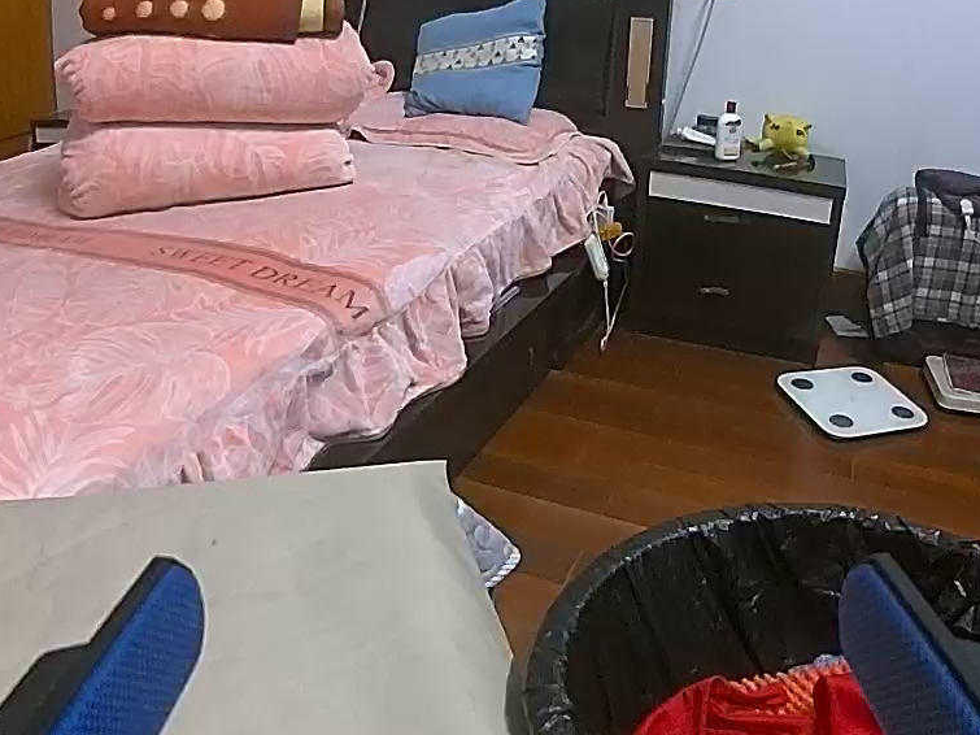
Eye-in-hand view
Measured side to side, is the dark nightstand at pixel (736, 240) larger than 0.78 m? Yes or no?
No.

Work out whether the pink cover at pixel (116, 169) or the dark nightstand at pixel (736, 240) is the more distant one.
dark nightstand

What is the distance between the dark nightstand at pixel (736, 240) and the pink cover at pixel (116, 169), measured point to point, in m? Leave out the unit.
1.40

Looking at this photo, what's the depth of the white scale at pixel (852, 404), in m? Leave out the unit.
1.73

